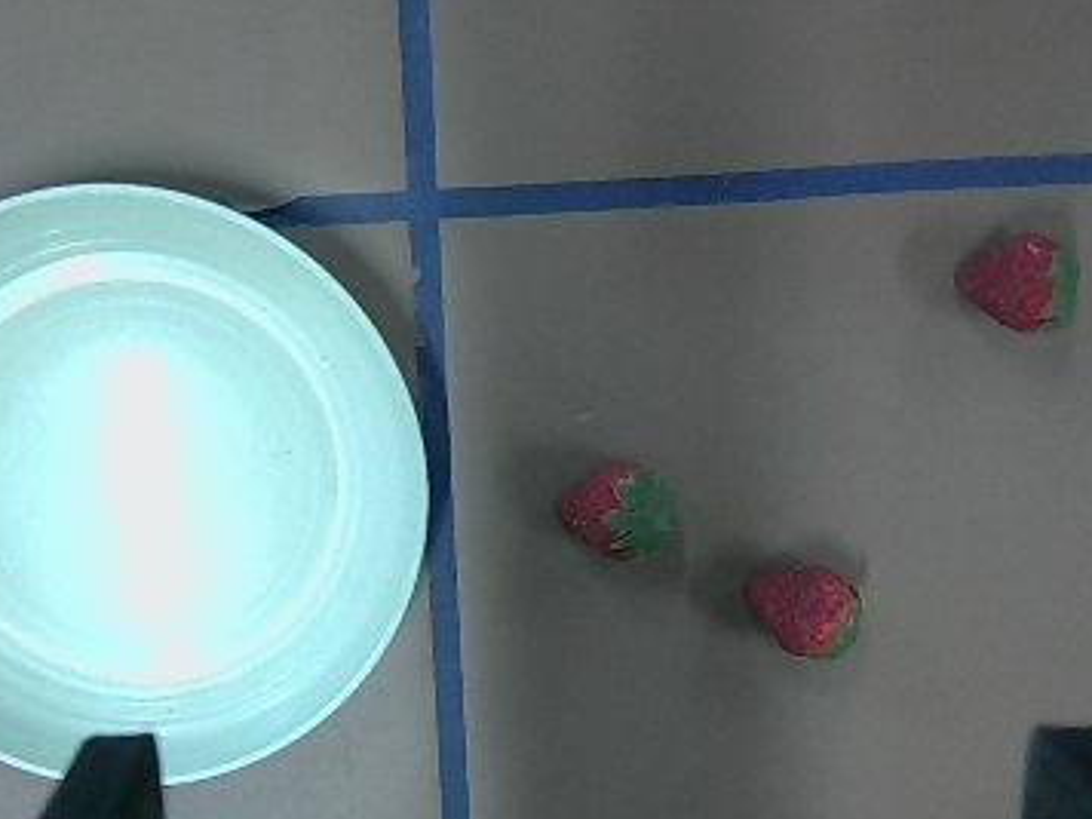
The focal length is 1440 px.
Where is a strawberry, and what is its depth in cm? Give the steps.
Location: (1019, 280)
Edges: (968, 262), (1075, 298)
Size in the image = sqrt((1075 - 968)**2 + (298 - 262)**2) = 113 px
True size ~ 3.5 cm
Distance from the camera = focal length * true size / size in the image = 1440 * 3.5 / 113 = 44.6 cm
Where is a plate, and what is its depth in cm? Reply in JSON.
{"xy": [118, 480], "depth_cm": 47.6}
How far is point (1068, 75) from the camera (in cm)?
46.5
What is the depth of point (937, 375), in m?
0.48
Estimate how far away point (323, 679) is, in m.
0.48
